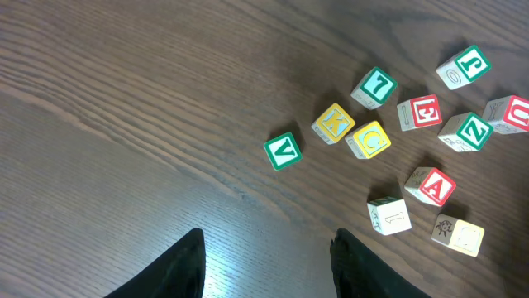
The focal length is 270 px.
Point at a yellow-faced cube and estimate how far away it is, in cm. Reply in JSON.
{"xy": [333, 124], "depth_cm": 27.1}
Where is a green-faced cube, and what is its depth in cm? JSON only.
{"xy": [465, 133], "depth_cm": 27.1}
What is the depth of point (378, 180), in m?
0.30
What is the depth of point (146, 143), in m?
0.30
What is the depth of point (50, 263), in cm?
29.2
